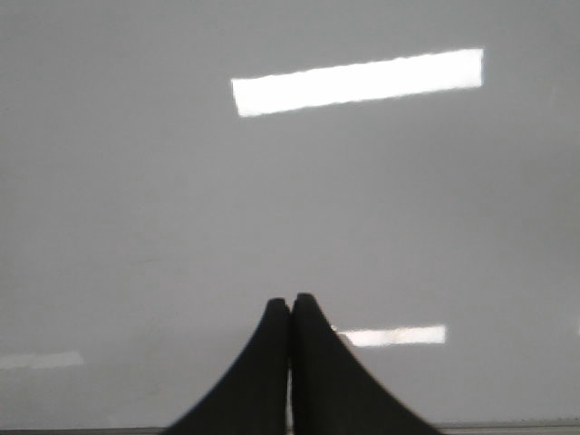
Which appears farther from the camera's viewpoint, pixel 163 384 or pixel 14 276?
pixel 14 276

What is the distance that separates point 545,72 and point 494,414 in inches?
7.64

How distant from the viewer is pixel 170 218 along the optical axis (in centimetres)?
26.6

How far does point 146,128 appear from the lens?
0.282 metres

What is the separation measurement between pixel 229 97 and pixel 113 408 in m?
0.192

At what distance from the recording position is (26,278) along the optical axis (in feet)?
0.871

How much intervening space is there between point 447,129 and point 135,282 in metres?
0.204

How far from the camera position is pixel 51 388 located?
249 millimetres

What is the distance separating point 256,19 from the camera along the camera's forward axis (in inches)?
11.43

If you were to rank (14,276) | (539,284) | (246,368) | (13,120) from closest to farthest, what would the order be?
1. (246,368)
2. (539,284)
3. (14,276)
4. (13,120)

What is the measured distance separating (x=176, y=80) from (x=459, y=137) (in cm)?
18.0

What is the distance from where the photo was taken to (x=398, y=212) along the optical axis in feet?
0.838

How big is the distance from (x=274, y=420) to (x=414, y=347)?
0.624 feet

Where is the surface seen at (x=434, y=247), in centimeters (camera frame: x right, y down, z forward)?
(7.9, 2.2, 24.9)

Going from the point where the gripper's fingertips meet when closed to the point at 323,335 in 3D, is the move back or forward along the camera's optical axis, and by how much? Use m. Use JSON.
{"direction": "back", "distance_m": 0.025}

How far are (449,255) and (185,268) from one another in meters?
0.151

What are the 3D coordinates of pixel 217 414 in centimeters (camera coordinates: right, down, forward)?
(-1.1, 3.1, 6.6)

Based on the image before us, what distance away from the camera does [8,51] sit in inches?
11.96

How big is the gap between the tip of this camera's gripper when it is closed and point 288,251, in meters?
0.138

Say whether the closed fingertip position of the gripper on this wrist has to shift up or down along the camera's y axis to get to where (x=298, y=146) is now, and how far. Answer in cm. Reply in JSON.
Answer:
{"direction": "up", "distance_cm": 6.9}

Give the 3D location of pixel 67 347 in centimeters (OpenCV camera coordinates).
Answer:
(-12.8, 7.9, 25.3)

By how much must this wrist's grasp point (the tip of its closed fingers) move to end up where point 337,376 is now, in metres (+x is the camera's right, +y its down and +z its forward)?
(0.007, -0.003, -0.040)

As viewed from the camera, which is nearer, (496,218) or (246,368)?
(246,368)

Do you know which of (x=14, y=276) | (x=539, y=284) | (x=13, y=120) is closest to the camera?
(x=539, y=284)

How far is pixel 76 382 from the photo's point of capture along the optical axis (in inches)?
9.77

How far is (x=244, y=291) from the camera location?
0.252 metres

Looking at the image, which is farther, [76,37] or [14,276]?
[76,37]
